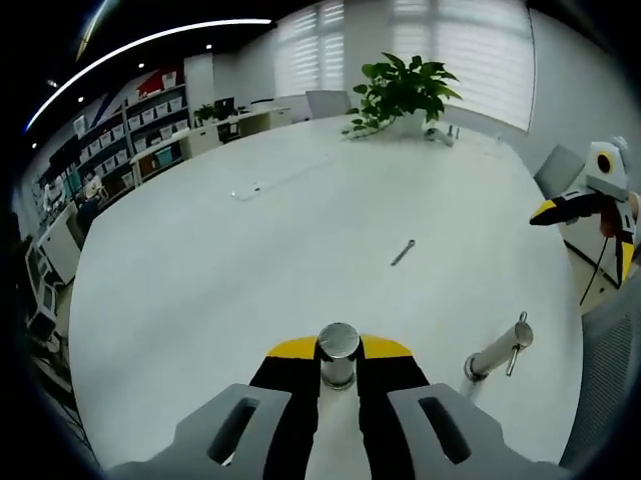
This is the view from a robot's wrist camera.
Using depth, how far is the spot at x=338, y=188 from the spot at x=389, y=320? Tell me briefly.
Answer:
My estimate is 25.5 cm.
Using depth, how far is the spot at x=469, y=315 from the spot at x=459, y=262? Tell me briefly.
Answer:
My estimate is 7.5 cm.
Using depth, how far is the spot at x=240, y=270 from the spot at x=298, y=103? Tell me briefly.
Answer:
My estimate is 370.3 cm.
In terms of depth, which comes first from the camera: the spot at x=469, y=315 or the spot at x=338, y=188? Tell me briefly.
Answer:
The spot at x=469, y=315.
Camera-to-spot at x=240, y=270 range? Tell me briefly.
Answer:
Estimated at 22.2 cm.
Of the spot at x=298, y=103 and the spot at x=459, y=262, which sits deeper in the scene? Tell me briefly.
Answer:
The spot at x=298, y=103 lies farther out.
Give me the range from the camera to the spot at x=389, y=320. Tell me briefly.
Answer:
17.5 cm or so.
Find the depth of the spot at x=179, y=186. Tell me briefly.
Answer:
I'd estimate 43.7 cm.
